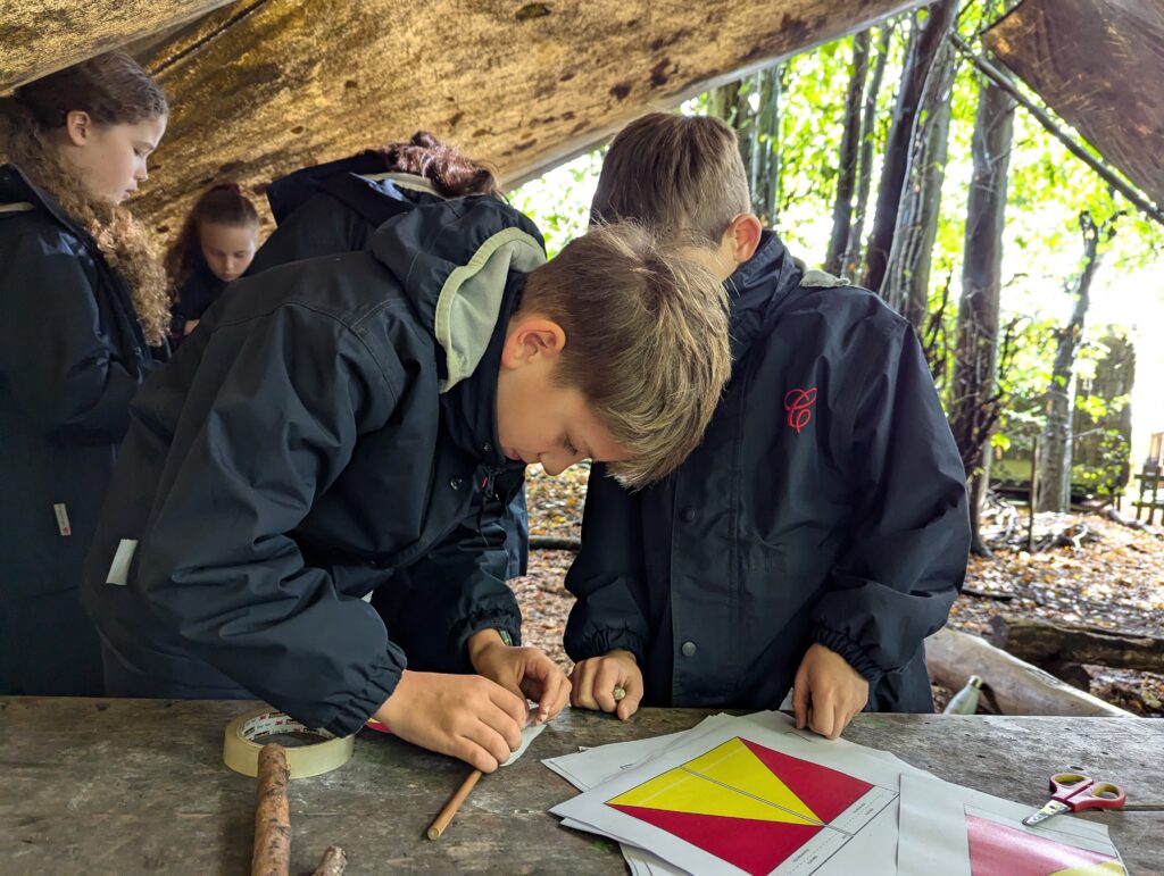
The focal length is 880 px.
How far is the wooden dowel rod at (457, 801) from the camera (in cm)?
107.5
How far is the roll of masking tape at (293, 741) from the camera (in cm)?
116.4
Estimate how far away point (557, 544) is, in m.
5.66
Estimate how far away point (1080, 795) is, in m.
1.17
